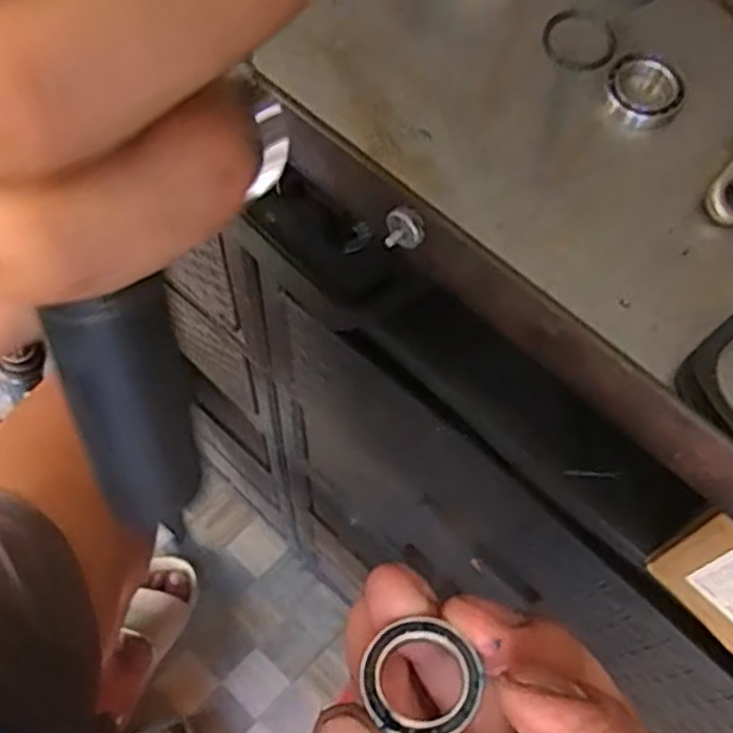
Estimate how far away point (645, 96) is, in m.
0.237
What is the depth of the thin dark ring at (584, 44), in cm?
24.9
